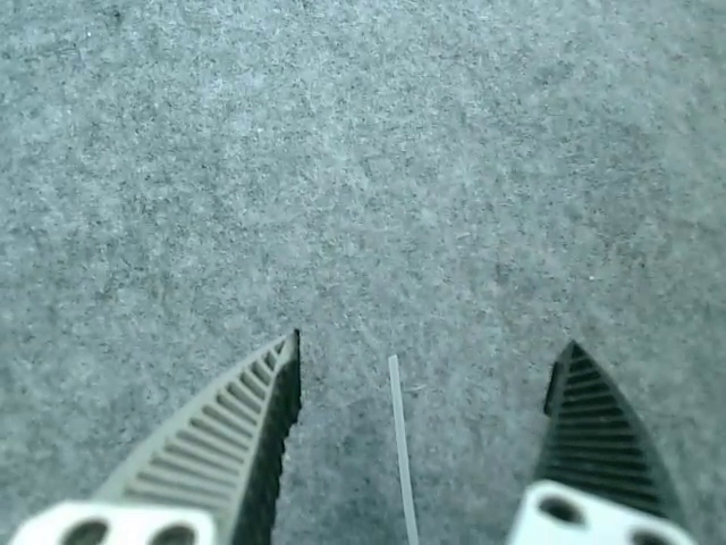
1. distance from camera to the spot at pixel column 689, row 31?
Somewhere near 231 mm.
2. How far off is the spot at pixel column 614, row 217 from whoever took this picture?
200 mm, roughly.
3. Let me check the distance from the spot at pixel column 166, row 357 to the spot at pixel column 693, row 260.
Best guess: 196 mm.
4. How far away does the spot at pixel column 693, row 260 sit from the point where this was shot?
Around 196 mm.
5. Of the two, the spot at pixel column 594, row 408 and the spot at pixel column 159, row 148, which is closest to the camera?
Pretty sure it's the spot at pixel column 594, row 408.
6. For the log: distance between the spot at pixel column 689, row 31 and the spot at pixel column 182, row 325?
Estimated: 251 mm.
